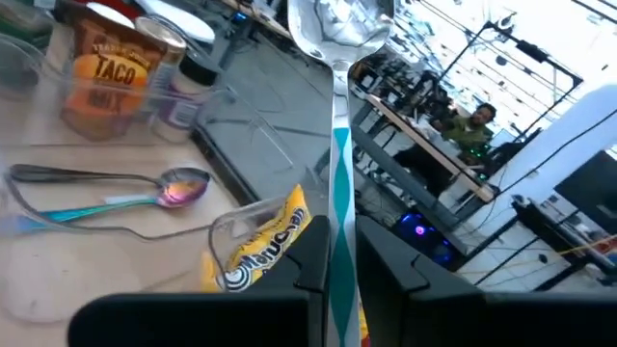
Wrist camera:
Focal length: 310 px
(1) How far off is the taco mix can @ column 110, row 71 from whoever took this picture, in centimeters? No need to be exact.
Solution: 31
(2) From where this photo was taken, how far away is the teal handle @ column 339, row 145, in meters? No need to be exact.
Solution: 0.11
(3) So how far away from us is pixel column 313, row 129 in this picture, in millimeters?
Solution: 3658
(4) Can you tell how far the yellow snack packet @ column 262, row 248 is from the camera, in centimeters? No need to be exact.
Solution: 23
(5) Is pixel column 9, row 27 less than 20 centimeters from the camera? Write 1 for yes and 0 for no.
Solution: 0
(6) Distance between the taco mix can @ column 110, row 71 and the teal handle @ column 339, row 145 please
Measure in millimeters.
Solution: 298
